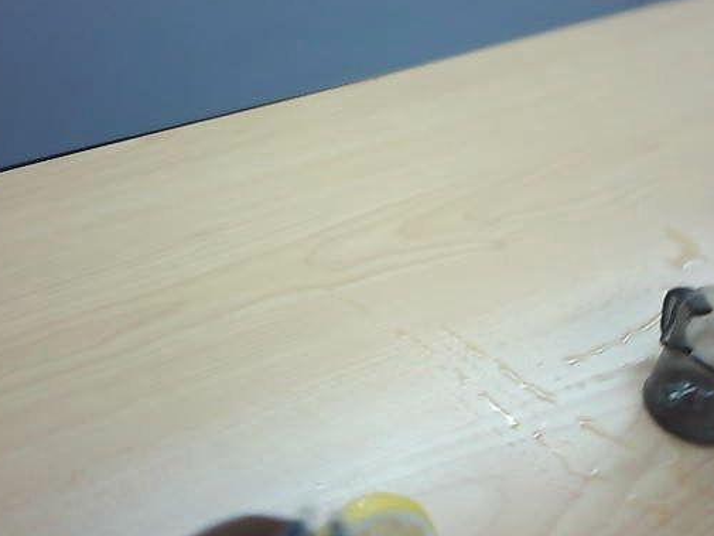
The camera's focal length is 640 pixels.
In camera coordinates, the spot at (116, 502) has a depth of 0.309 metres.
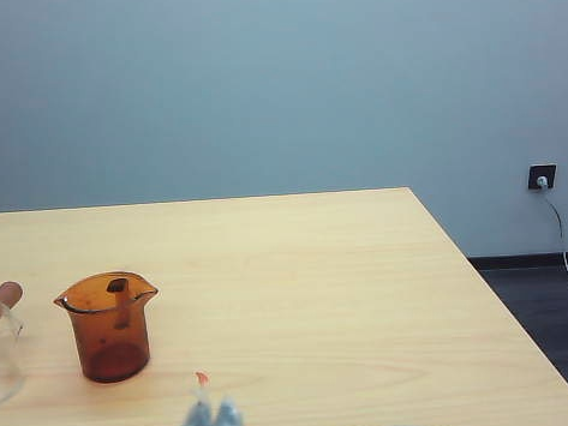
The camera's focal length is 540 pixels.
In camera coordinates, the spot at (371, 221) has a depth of 0.656 metres.
